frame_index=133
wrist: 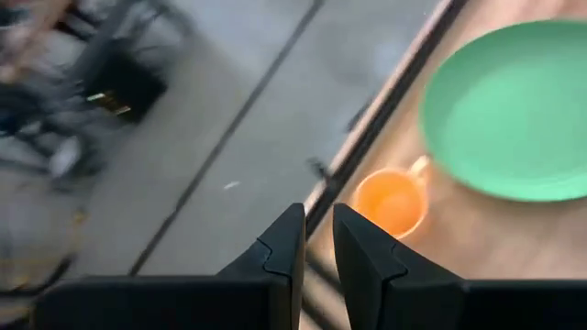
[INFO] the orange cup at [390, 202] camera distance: 42.5 cm.
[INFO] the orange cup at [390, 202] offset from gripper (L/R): Right 12.4 cm.
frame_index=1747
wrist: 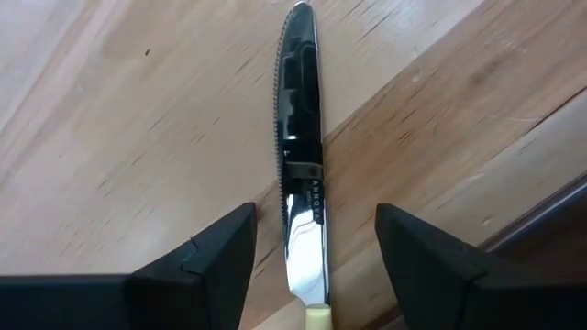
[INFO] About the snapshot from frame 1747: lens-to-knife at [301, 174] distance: 9.4 cm.
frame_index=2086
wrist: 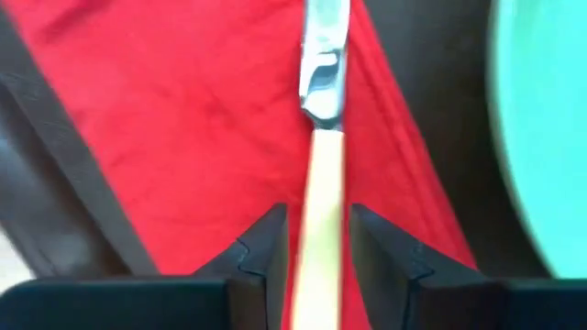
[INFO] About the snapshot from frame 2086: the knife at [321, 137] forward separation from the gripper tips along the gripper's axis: 1.0 cm.
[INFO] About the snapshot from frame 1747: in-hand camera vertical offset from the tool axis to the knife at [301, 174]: Up 2.1 cm.
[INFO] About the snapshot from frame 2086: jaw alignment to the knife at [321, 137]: Left 0.1 cm; up 2.8 cm.
